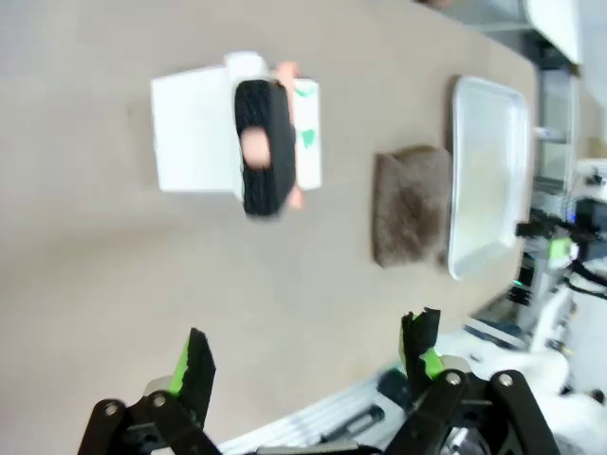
Prompt: Which is nearer to the camera, would you say: pixel x=548, y=59 or pixel x=337, y=79?
Response: pixel x=337, y=79

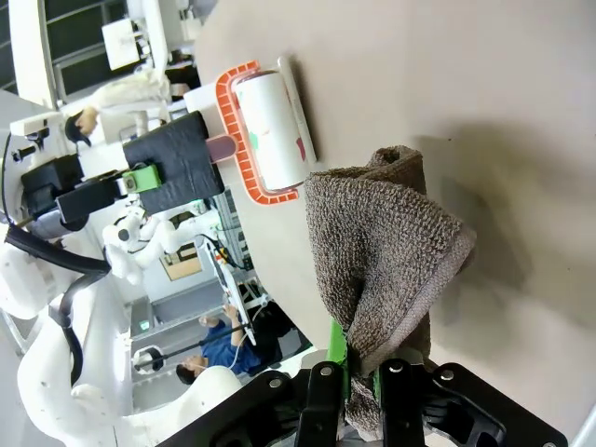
Prompt: Which is nearer to the camera, would you say: pixel x=442, y=191 or pixel x=200, y=216?
Response: pixel x=442, y=191

